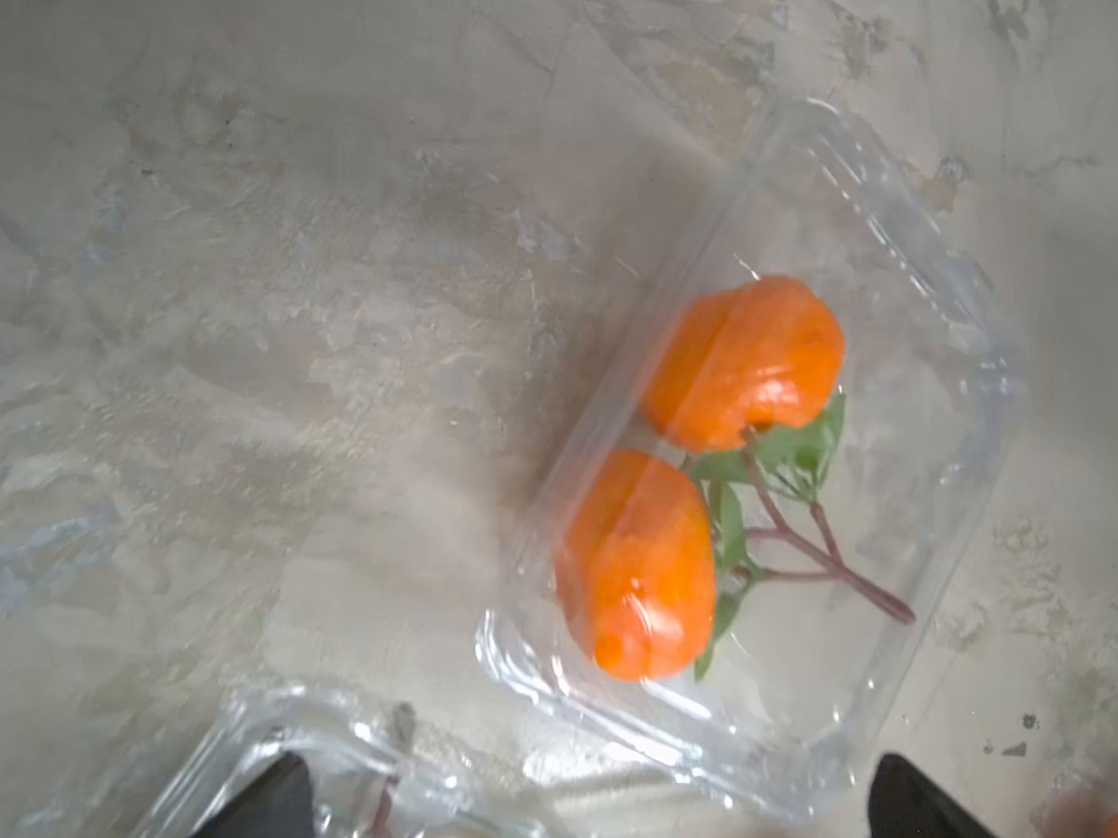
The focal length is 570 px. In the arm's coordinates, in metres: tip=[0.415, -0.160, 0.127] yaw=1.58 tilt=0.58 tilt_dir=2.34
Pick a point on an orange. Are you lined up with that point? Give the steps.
Orange: at (748, 371)
Going straight down, the gripper lands at: (468, 601)
Offset right in the picture ≈ 0.069 m
Offset up in the picture ≈ 0.066 m
Picture right, in the arm's axes = (cos(yaw), sin(yaw)) = (cos(1.58), sin(1.58)) = (-0.009, 1.000)
Picture up, in the arm's axes = (-sin(yaw), cos(yaw)) = (-1.000, -0.009)
Move = offset right * picture right + offset up * picture up = 0.069 * (-0.009, 1.000) + 0.066 * (-1.000, -0.009) = (-0.067, 0.068) m
Target = tip + move = (0.415, -0.160) + (-0.067, 0.068) = (0.348, -0.092) m
Distance to move = sqrt((-0.067)^2 + 0.068^2) = 0.095 m
Lined up (within 0.02 m)? 0.095 >= 0.02, so no
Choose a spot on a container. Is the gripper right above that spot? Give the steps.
Container: at (759, 727)
Going straight down, the gripper lands at: (468, 601)
Offset right in the picture ≈ 0.125 m
Offset up in the picture ≈ -0.073 m
Picture right, in the arm's axes = (cos(yaw), sin(yaw)) = (cos(1.58), sin(1.58)) = (-0.009, 1.000)
Picture up, in the arm's axes = (-sin(yaw), cos(yaw)) = (-1.000, -0.009)
Move = offset right * picture right + offset up * picture up = 0.125 * (-0.009, 1.000) + (-0.073) * (-1.000, -0.009) = (0.072, 0.126) m
Target = tip + move = (0.415, -0.160) + (0.072, 0.126) = (0.487, -0.034) m
Distance to move = sqrt(0.072^2 + 0.126^2) = 0.145 m
Lined up (within 0.02 m)? 0.145 >= 0.02, so no
